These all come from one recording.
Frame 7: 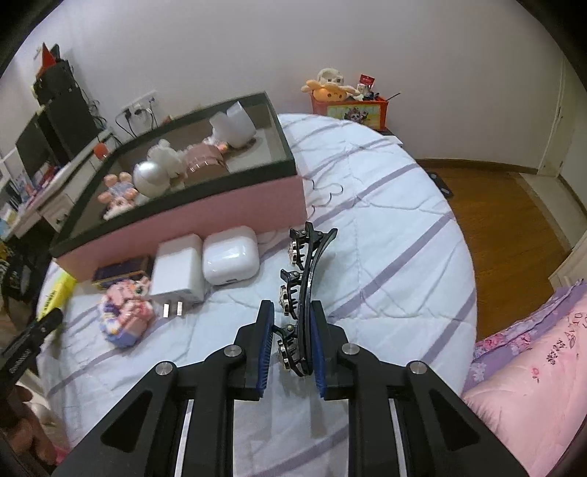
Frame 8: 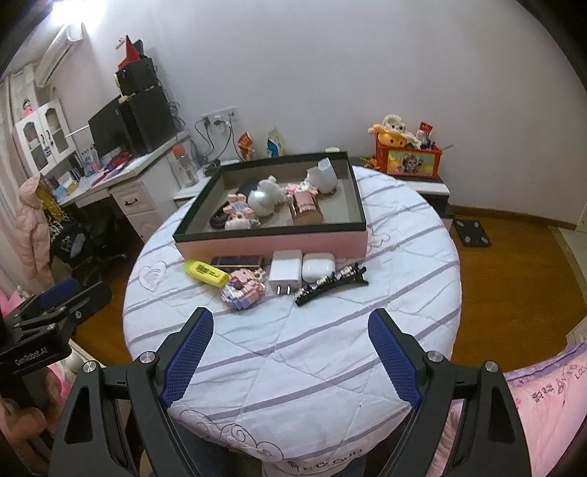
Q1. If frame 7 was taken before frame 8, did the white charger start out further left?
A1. Yes.

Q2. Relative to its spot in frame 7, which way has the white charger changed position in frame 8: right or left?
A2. Right.

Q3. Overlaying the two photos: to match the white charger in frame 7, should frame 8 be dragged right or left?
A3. Left.

